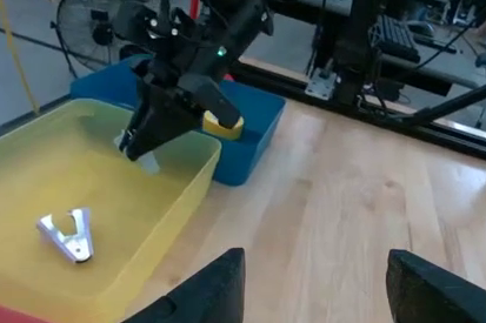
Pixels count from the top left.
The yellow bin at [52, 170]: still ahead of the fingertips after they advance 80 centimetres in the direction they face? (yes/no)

No

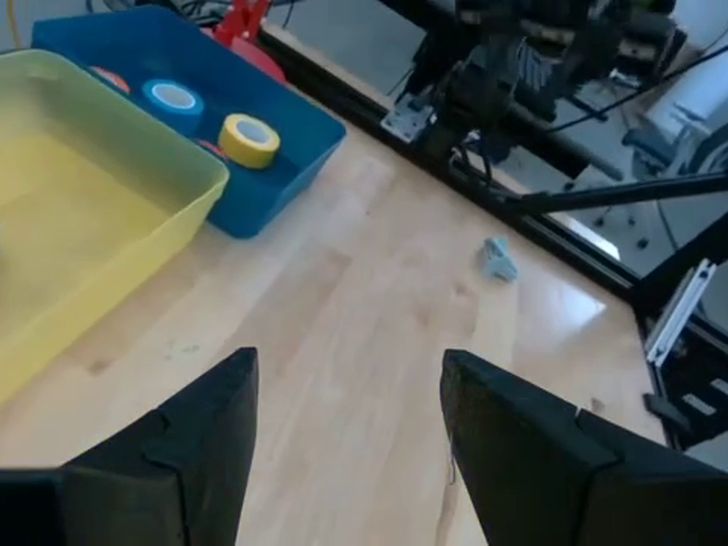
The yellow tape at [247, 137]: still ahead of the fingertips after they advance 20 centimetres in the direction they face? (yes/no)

Yes

